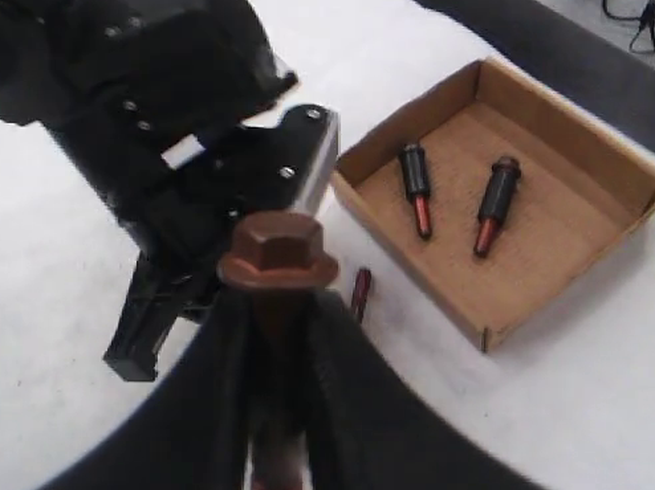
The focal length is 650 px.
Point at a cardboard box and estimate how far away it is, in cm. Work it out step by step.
Location: (576, 207)
Opposite edges: (405, 272), (575, 110)
Span in pixels = sqrt((575 - 405)^2 + (272 - 110)^2) = 235 px
Physical span: about 16.3 cm
Depth = focal length * physical span / span in pixels = 650 * 16.3 / 235 = 45.1 cm
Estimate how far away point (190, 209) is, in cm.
31.1
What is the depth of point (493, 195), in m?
0.452
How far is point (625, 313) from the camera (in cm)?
40.5
